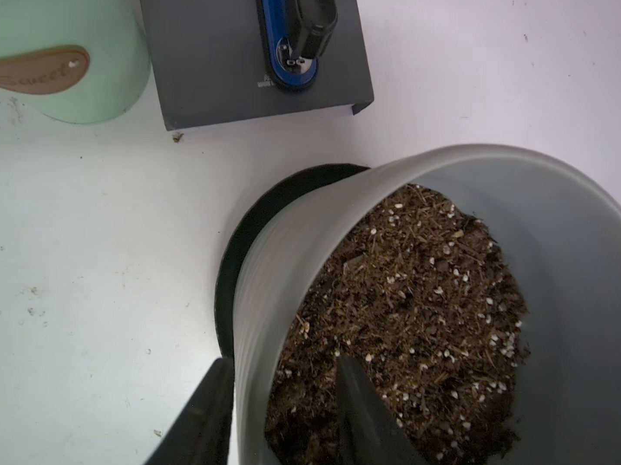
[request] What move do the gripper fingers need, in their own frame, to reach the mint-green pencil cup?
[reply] Left 11.0 centimetres; up 10.0 centimetres; forward 8.2 centimetres.
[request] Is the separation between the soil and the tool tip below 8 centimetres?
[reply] No.
